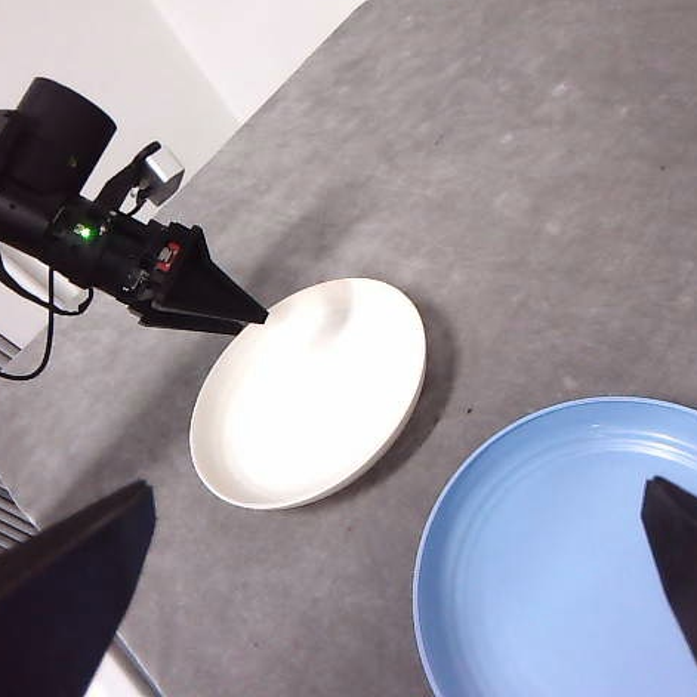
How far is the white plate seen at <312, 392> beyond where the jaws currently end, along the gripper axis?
35.4cm
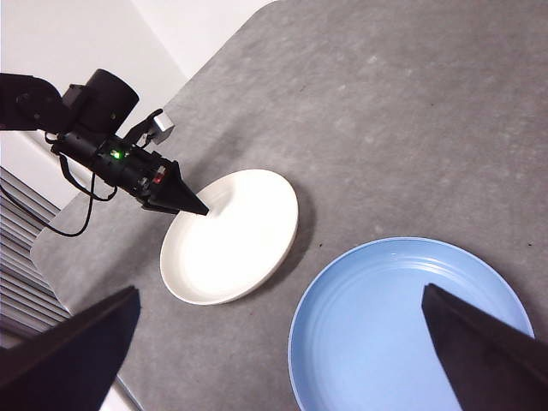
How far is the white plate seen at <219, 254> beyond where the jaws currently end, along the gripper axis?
33.0cm
